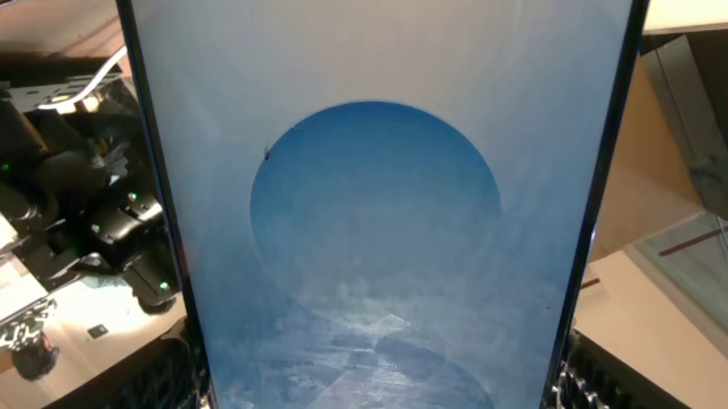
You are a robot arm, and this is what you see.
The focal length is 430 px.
- Seen from the camera, which is farther off, the spot at pixel (305, 388) or the spot at pixel (354, 96)?
= spot at pixel (305, 388)
- Give an estimate of the distance between the spot at pixel (354, 96) and the spot at pixel (685, 317). Answer in mm. A rough figure will do. Digits only.
= 3518
- does the camera sit more than 1200 millimeters from the spot at pixel (95, 74)
(Y/N)
= N
